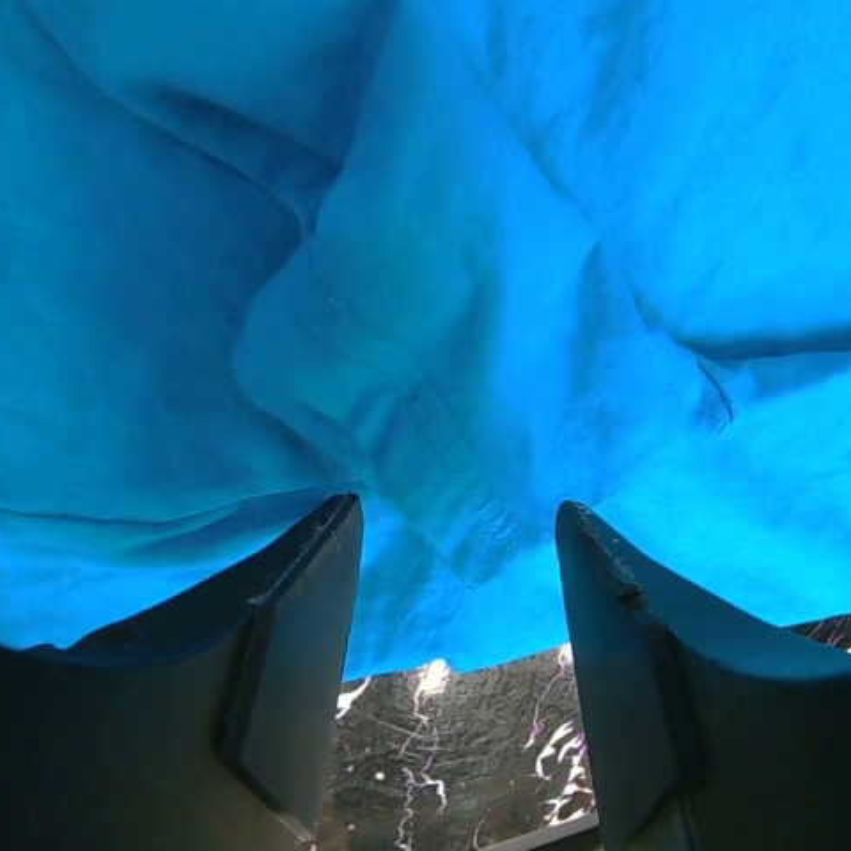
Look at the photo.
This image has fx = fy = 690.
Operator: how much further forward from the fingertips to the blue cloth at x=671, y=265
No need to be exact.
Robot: 6 centimeters.
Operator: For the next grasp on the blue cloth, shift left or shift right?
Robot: Right.
